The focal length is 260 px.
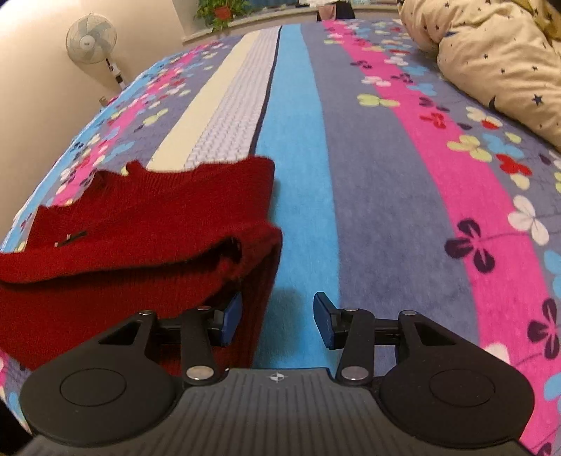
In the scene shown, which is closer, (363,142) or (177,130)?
(363,142)

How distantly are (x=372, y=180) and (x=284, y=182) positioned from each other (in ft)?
0.34

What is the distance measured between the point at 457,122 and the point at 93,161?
2.592 feet

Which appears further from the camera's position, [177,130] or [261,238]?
[177,130]

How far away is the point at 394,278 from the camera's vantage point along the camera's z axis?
20.9 centimetres

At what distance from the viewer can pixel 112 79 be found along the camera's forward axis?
5.148 feet

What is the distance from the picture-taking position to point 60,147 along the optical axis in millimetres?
1299

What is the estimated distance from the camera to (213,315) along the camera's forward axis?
0.10 meters

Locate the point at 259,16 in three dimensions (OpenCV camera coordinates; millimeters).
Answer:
(-132, -1586, 1421)

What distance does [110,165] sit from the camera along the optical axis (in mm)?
468

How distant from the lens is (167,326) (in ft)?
0.28

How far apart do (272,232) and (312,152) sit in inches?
8.20

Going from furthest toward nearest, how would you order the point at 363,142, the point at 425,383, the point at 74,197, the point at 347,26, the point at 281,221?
the point at 347,26 → the point at 74,197 → the point at 363,142 → the point at 281,221 → the point at 425,383

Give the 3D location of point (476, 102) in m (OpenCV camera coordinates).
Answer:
(0.417, -0.276, 0.380)

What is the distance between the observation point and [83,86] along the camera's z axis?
1392mm

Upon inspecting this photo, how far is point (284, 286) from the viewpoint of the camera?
22.7 cm

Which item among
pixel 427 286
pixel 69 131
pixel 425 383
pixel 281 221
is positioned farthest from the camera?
pixel 69 131

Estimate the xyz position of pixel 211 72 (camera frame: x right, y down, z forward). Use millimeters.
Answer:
(-213, -529, 721)

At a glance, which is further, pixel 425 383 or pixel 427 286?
pixel 427 286

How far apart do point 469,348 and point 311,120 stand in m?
0.40

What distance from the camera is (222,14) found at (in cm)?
147.6

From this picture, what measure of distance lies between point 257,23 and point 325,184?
6.154ft

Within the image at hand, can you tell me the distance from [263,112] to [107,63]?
6.376 feet
